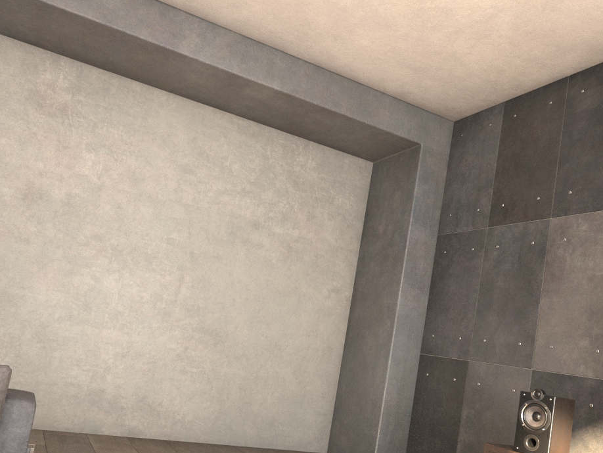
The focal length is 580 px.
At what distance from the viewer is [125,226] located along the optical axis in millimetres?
4550

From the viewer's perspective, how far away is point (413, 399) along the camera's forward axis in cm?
469

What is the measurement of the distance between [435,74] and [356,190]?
1429 millimetres

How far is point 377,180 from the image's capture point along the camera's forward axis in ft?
18.0

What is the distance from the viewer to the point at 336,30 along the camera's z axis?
4.09 metres

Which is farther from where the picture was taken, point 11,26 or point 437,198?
point 437,198

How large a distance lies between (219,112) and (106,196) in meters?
1.19

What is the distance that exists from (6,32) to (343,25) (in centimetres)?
240

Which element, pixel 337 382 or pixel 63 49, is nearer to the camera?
pixel 63 49

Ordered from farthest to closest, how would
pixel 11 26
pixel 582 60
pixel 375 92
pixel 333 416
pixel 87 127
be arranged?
pixel 333 416
pixel 375 92
pixel 87 127
pixel 11 26
pixel 582 60

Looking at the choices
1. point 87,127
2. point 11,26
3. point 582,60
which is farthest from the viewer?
point 87,127

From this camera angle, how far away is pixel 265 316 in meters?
4.98

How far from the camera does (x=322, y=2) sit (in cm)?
380

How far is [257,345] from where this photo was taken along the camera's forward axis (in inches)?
194

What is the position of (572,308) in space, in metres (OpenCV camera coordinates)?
(1.69, 0.51, 3.58)

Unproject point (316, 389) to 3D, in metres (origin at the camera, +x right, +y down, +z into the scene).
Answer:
(0.13, 1.47, 5.12)

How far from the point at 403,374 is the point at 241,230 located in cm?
182

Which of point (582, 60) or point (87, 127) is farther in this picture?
point (87, 127)

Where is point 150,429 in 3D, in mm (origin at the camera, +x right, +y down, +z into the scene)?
(-1191, 1594, 4446)

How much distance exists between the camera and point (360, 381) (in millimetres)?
4905

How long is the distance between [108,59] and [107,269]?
5.12ft

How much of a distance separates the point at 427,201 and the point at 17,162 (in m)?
3.22

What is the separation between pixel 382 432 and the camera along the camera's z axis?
4521 millimetres
